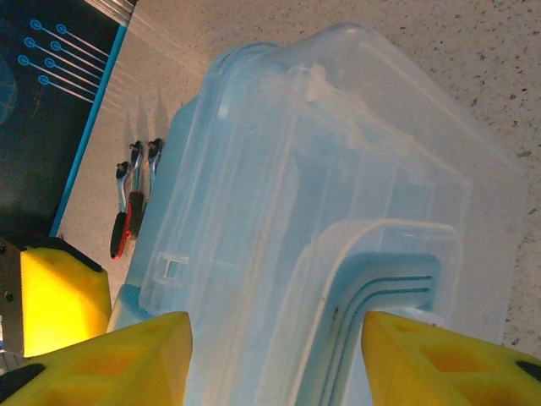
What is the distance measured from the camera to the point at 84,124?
0.723 meters

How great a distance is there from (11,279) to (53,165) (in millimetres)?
628

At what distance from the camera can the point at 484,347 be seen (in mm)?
68

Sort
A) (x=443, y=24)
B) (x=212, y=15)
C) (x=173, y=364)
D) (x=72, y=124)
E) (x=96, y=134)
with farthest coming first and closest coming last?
(x=72, y=124) → (x=96, y=134) → (x=212, y=15) → (x=443, y=24) → (x=173, y=364)

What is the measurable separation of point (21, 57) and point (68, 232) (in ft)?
1.140

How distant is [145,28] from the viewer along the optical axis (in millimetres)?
612

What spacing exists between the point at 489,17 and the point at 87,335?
0.308 m

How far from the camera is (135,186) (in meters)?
0.464

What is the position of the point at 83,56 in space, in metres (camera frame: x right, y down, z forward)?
(-0.402, -0.320, 0.698)

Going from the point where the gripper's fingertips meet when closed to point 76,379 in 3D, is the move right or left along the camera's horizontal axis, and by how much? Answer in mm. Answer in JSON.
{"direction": "left", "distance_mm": 37}

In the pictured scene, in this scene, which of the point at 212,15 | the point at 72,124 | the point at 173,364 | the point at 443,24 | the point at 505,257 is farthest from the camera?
the point at 72,124

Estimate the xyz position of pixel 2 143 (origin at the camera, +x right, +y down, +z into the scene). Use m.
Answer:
(-0.515, -0.120, 0.626)

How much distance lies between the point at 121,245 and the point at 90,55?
0.501m

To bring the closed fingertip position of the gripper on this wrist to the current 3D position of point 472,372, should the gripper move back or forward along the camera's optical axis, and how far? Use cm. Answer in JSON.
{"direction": "back", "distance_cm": 3.3}

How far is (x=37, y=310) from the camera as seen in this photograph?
16.7 centimetres

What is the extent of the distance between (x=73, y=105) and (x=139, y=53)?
0.215m

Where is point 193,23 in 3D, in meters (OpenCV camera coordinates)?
(-0.116, -0.274, 0.491)

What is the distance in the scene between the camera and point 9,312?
174 mm

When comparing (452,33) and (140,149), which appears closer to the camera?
(452,33)

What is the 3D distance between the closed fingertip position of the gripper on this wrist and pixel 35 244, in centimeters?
15.4

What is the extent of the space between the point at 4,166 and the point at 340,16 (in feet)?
2.215

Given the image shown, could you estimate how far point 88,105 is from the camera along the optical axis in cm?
72.2

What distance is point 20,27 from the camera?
617mm

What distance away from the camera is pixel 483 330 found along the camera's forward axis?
0.173 m

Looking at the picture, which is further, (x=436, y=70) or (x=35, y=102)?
(x=35, y=102)

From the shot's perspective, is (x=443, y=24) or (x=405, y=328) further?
(x=443, y=24)

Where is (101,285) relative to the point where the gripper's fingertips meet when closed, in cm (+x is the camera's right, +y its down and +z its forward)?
(-8.9, 0.6, 7.7)
